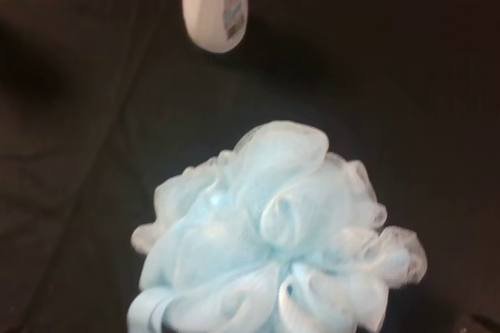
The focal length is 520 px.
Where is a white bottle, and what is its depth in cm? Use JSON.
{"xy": [216, 22], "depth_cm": 36.2}
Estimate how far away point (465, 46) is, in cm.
39.1
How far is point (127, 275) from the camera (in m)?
0.367
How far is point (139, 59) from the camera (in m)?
0.402
